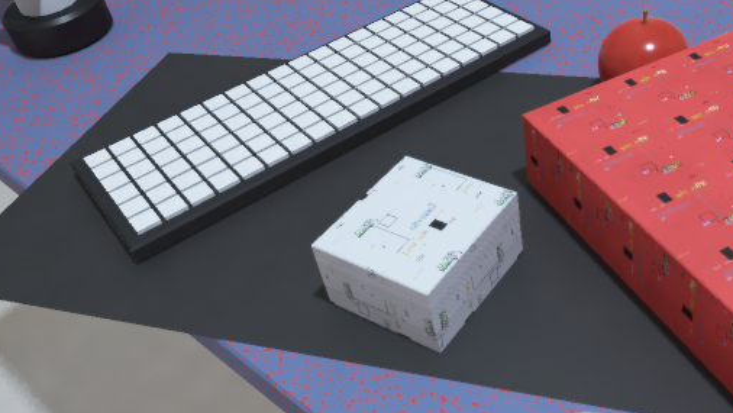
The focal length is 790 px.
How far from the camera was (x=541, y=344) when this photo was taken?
413 millimetres

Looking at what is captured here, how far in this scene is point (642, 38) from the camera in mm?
514

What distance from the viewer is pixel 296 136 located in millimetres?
577

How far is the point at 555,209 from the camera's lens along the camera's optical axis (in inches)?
19.19

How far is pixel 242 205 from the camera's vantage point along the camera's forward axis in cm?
55.1

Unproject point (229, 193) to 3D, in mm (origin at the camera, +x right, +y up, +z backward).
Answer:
(-90, 9, -546)

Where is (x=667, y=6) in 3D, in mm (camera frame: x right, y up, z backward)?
(255, 170, -650)

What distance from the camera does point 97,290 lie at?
1.707ft

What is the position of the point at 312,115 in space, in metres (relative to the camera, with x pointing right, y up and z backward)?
(-0.039, 0.067, -0.594)

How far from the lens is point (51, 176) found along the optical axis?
631 millimetres

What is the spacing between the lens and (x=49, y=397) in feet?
5.604

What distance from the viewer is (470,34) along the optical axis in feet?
2.103
